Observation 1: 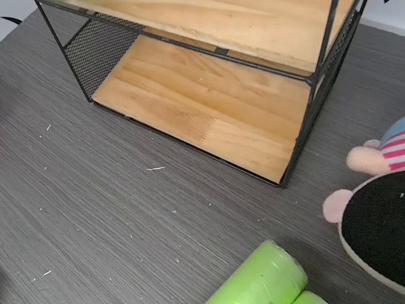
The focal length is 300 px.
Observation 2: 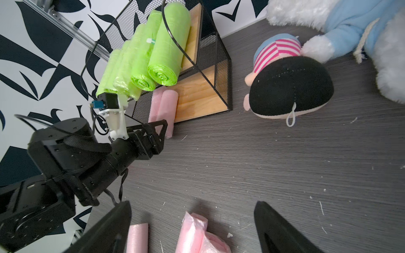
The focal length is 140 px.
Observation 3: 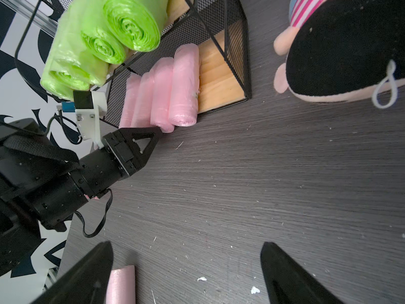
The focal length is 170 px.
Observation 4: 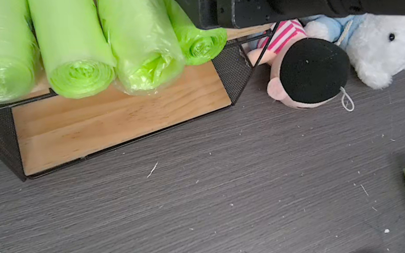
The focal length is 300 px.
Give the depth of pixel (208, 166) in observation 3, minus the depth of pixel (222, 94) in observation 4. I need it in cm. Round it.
-16 centimetres.
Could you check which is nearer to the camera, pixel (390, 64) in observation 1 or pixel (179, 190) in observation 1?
Pixel (179, 190) in observation 1.
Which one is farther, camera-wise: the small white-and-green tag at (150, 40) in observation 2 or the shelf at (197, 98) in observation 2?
The shelf.
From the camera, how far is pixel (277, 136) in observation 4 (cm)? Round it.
46 centimetres.
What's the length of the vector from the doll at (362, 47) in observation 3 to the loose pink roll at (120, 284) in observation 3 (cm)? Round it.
42 centimetres.
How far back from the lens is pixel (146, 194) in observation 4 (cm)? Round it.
38 centimetres.
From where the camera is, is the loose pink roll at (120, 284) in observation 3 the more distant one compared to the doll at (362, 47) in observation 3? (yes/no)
Yes.
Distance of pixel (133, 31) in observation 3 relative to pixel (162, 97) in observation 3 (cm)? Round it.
17 centimetres.
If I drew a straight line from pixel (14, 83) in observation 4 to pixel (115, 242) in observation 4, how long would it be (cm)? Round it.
22 centimetres.
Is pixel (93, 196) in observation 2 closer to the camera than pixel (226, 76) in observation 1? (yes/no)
Yes.
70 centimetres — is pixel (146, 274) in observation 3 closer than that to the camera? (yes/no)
Yes.
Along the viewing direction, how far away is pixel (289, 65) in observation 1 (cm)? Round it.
22 centimetres.
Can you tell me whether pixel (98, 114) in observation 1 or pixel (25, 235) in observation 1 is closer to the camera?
Pixel (25, 235) in observation 1.
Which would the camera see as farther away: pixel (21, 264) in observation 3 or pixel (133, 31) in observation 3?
Pixel (21, 264) in observation 3.
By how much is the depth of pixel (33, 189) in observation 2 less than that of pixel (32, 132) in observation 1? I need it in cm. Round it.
23 centimetres.
